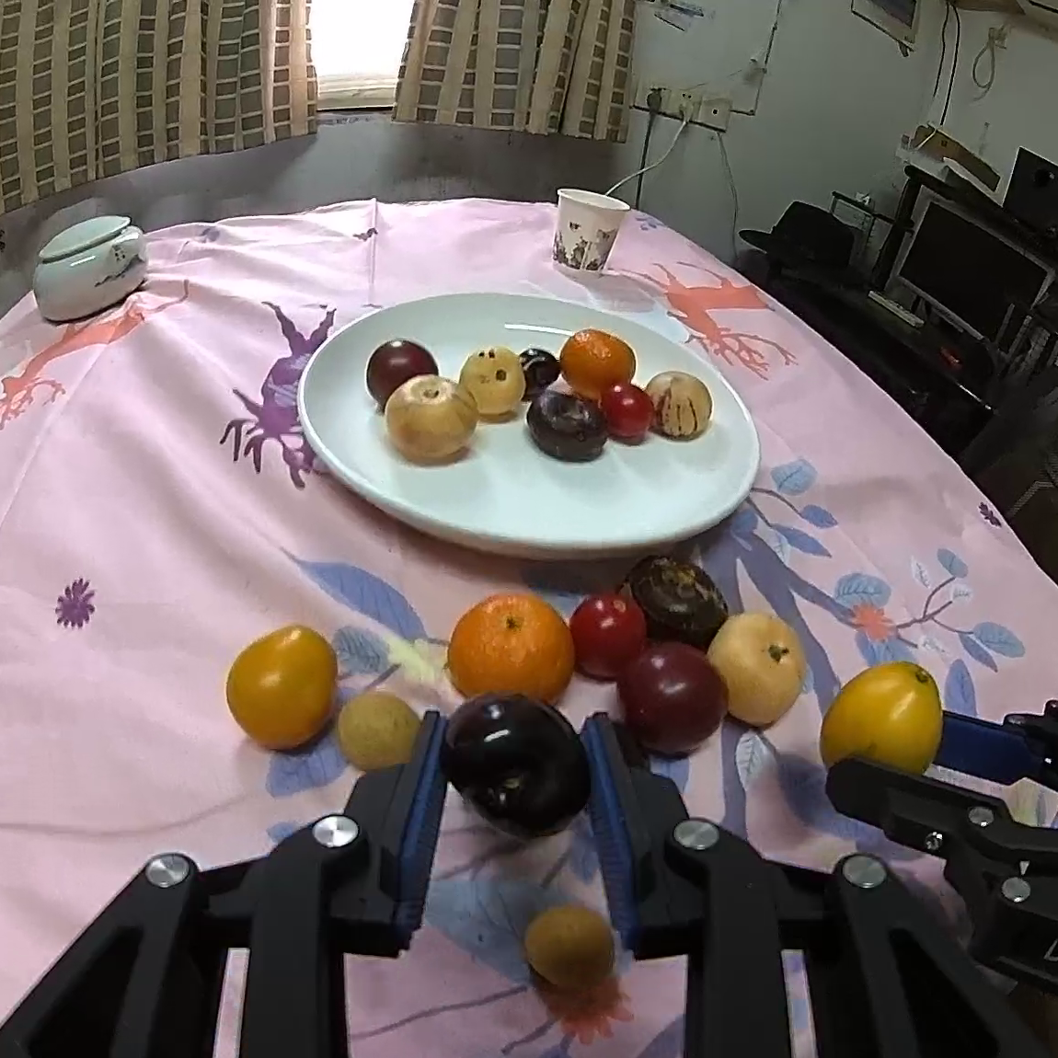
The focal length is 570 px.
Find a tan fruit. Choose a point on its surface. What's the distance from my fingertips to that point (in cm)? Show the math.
Where the fingertips would meet: pixel (511, 729), depth ≈ 13.1 cm
Tan fruit: pixel (429, 415), depth ≈ 26.2 cm
Ahead = object depth - fingertip depth = 26.2 - 13.1 = 13.1 cm
Right of the fingertips ≈ -4.0 cm
Down from the fingertips ≈ -11.5 cm
Distance = √(ahead² + right² + down²) = √(13.1² + (-4.0)² + (-11.5)²) = 17.9 cm
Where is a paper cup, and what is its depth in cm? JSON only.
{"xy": [587, 224], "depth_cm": 45.8}
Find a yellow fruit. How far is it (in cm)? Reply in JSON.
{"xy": [883, 714], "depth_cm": 12.7}
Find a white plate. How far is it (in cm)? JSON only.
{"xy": [505, 498], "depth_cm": 27.2}
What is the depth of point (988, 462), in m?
0.648
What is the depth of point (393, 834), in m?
0.079
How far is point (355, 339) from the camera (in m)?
0.318
